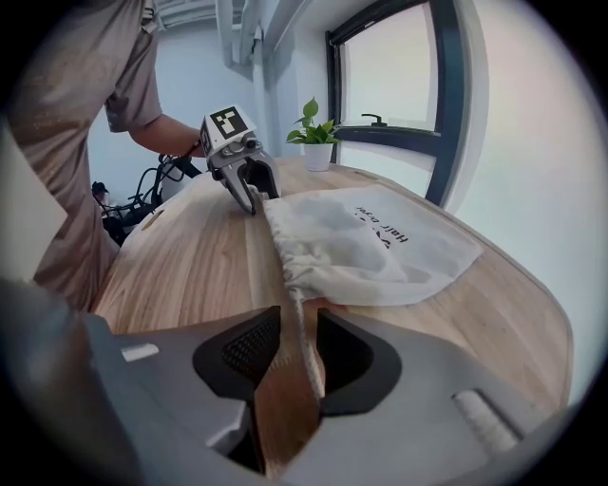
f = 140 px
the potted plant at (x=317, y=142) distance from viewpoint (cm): 43
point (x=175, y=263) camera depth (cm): 16
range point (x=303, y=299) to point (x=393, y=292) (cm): 8
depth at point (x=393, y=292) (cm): 11
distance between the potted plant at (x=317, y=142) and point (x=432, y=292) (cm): 50
